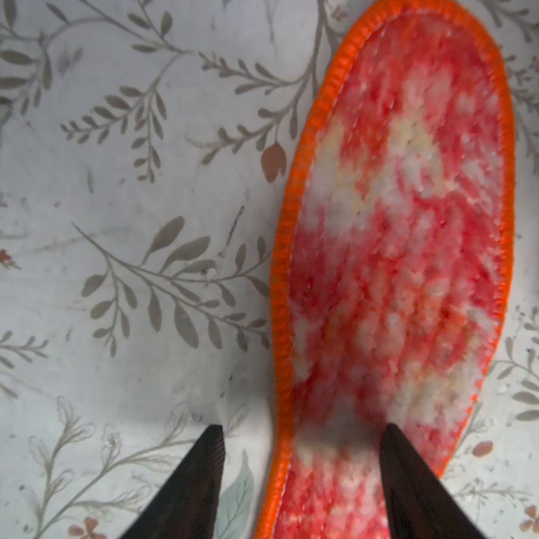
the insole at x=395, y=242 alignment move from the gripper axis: right: 30 mm; up: 52 mm
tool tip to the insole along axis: 26 mm
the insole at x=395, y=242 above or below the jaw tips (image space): above
